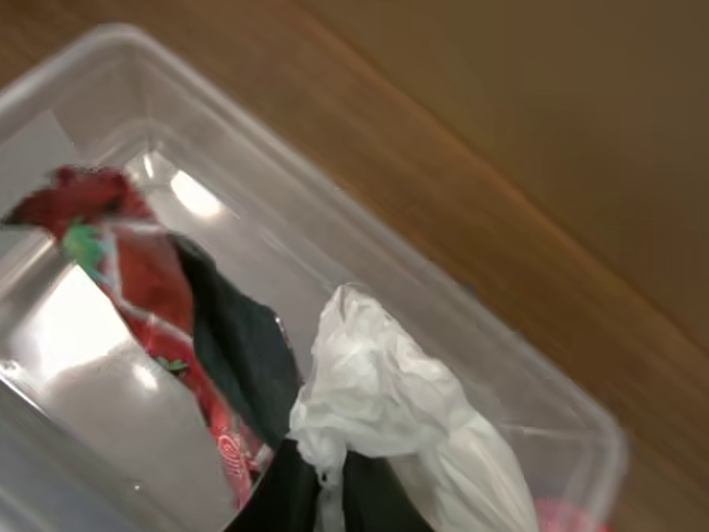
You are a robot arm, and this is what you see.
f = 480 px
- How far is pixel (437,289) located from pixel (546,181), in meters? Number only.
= 0.165
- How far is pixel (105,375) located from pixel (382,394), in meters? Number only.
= 0.231
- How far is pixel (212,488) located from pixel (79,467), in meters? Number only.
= 0.071
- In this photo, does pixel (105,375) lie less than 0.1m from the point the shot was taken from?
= no
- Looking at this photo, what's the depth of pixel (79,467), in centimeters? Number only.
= 24.7
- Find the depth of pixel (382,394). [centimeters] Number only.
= 9.6
